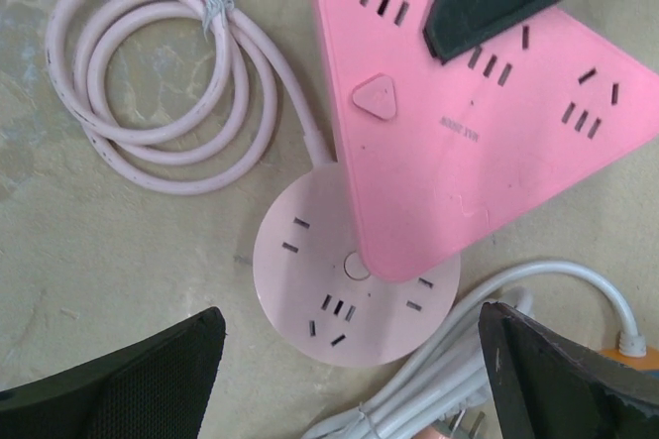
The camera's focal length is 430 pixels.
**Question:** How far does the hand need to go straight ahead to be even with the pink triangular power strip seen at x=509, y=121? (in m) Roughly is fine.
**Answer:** Something like 0.05m.

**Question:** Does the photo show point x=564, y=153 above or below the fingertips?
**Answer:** In the photo, point x=564, y=153 is above the fingertips.

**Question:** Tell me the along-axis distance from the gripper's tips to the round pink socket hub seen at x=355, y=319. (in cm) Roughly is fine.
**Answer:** About 3cm.

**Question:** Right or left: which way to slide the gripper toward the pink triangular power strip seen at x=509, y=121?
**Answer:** Right, that's it.

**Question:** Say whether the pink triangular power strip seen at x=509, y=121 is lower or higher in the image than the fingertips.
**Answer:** In the image, the pink triangular power strip seen at x=509, y=121 appears higher than the fingertips.

